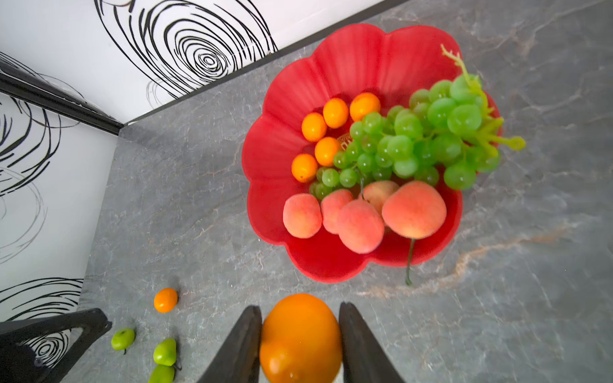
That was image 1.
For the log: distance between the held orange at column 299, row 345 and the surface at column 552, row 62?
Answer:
29.8 cm
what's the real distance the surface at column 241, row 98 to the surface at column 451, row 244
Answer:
37.0 cm
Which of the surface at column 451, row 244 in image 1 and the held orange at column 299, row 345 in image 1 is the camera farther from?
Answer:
the surface at column 451, row 244 in image 1
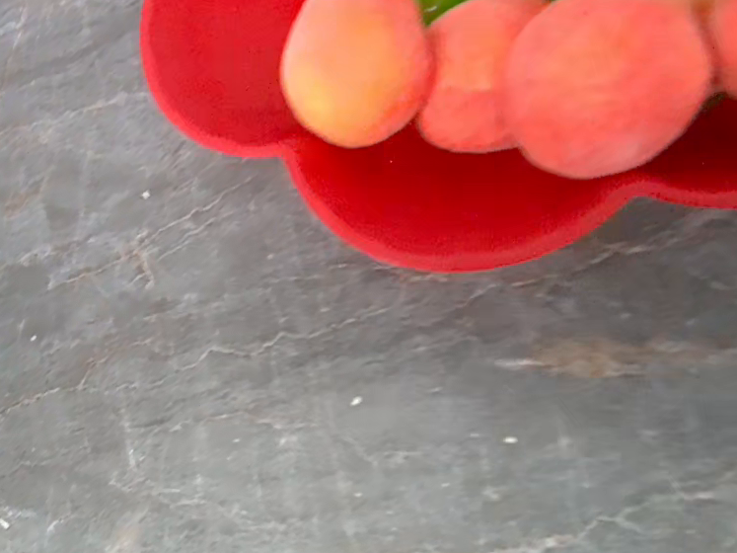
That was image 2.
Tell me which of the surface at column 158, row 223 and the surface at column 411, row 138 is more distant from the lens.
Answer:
the surface at column 158, row 223
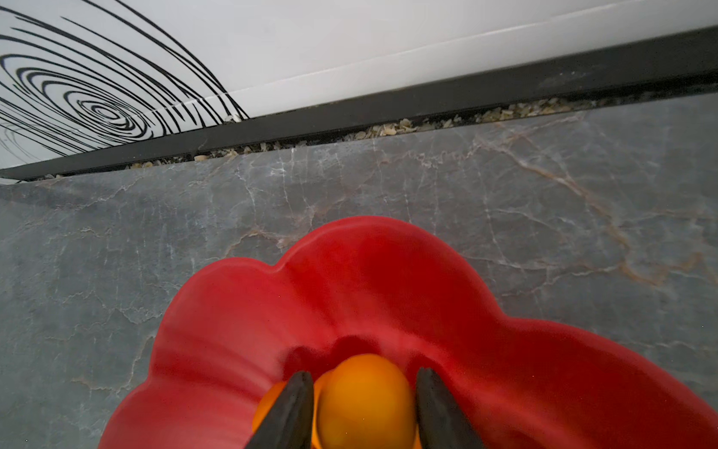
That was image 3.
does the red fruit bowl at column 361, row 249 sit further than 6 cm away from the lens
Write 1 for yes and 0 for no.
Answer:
1
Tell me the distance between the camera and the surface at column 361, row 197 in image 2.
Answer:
19.4 cm
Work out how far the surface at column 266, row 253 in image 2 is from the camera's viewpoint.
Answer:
24.3 cm
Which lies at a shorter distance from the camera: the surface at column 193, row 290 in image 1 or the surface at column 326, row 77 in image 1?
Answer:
the surface at column 326, row 77 in image 1
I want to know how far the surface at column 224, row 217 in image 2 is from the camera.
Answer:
25.0 cm
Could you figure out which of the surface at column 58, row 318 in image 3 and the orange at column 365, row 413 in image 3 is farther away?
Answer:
the surface at column 58, row 318 in image 3
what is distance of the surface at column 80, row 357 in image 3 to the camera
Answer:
25.0 cm
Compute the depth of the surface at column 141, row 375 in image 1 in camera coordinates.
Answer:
36.9 cm
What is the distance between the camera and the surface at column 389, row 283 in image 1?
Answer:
22.8 cm
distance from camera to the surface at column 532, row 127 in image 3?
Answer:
13.8 cm
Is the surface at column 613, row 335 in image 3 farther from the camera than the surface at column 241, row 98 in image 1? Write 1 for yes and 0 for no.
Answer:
0
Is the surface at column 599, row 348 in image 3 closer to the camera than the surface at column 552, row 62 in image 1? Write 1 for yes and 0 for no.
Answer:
1
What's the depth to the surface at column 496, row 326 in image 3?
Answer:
8.7 cm
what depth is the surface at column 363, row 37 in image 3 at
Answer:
16.3 cm
